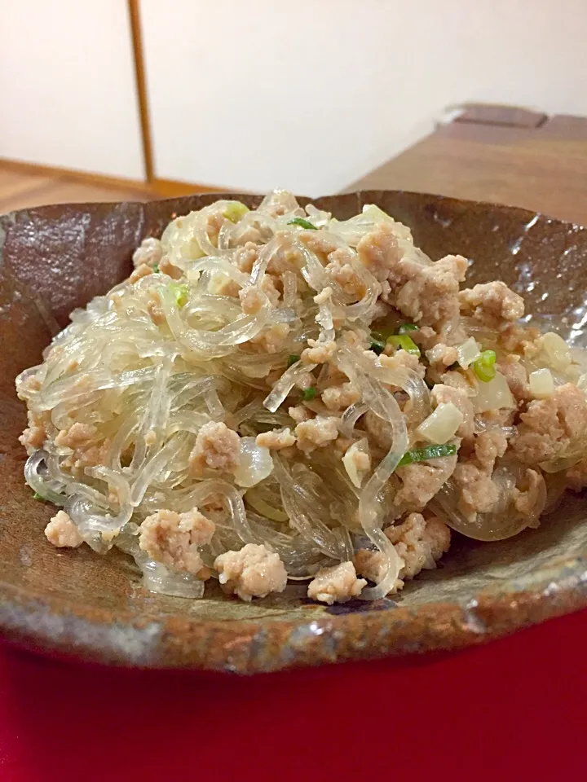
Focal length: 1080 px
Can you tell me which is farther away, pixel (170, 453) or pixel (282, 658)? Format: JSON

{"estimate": "pixel (170, 453)"}

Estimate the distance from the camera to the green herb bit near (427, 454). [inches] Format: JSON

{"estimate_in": 12.1}

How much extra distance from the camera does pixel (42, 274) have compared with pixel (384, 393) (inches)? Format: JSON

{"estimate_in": 4.3}

